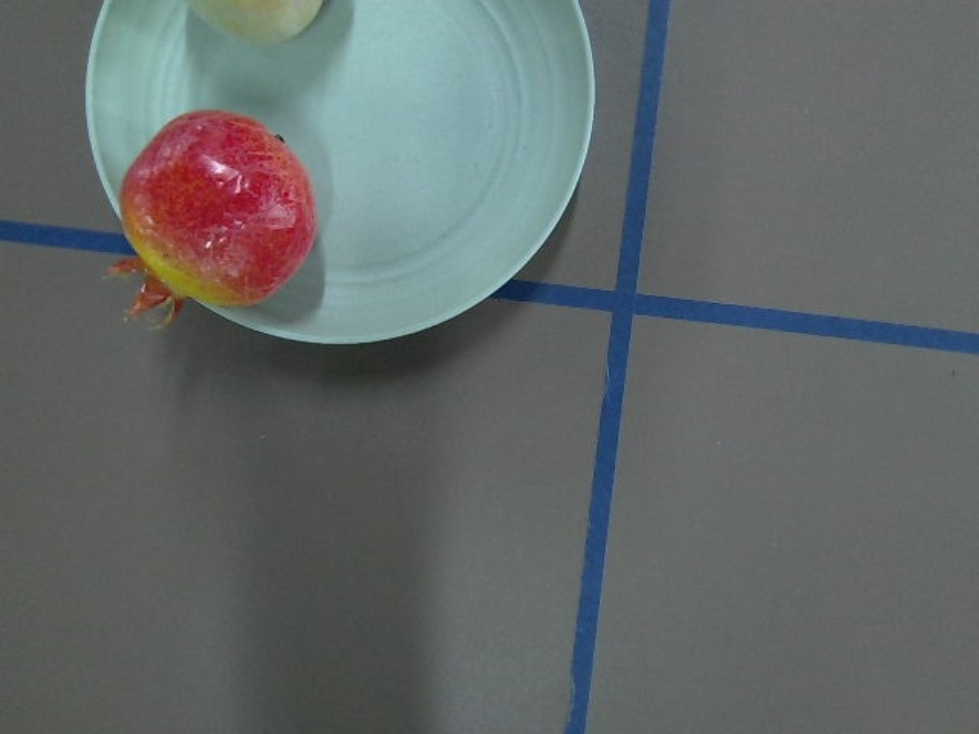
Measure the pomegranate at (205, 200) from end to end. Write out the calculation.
True size ≈ 7.6 cm
Endpoints: (187, 114), (227, 304)
Size in the image = √((227 - 187)² + (304 - 114)²) = 194 px
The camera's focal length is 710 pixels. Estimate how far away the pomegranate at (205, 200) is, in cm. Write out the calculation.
Distance = focal length · true size / size in the image = 710 · 7.6 / 194 = 27.8 cm
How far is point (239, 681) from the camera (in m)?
0.347
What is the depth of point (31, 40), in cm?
35.0
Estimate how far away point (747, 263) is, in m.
0.352
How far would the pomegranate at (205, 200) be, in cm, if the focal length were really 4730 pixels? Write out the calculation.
Distance = focal length · true size / size in the image = 4730 · 7.6 / 194 = 185.3 cm
